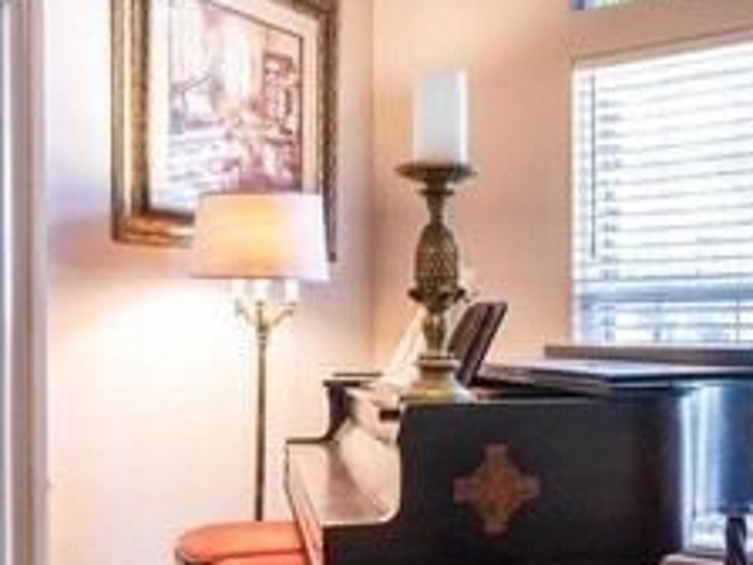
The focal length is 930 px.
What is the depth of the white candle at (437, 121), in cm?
170.6
